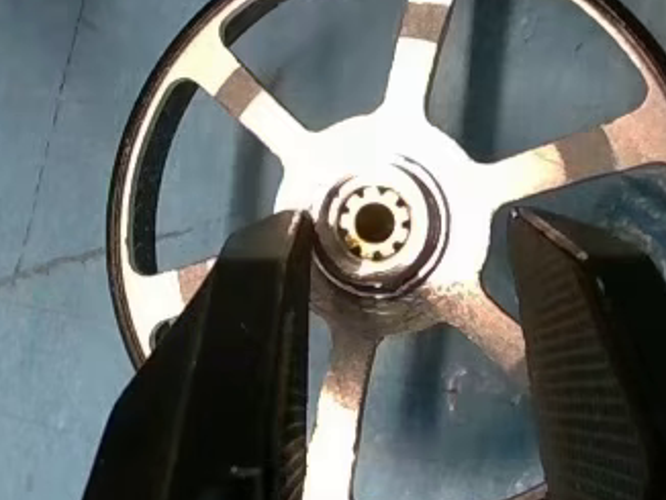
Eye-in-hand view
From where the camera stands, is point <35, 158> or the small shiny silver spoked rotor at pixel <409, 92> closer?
The small shiny silver spoked rotor at pixel <409, 92>.
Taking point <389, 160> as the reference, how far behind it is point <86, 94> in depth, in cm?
About 4.3 centimeters.
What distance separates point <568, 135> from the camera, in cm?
About 11.2 centimeters.
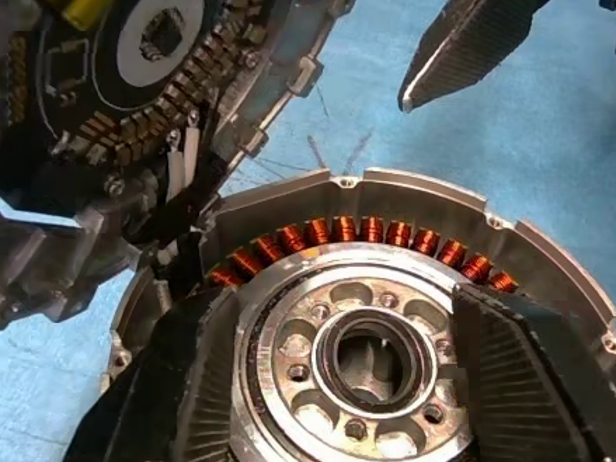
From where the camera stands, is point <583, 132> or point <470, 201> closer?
Point <470, 201>.
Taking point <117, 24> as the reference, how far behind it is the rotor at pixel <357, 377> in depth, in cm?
About 4.0 centimeters.
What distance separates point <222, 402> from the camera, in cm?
About 8.5 centimeters.
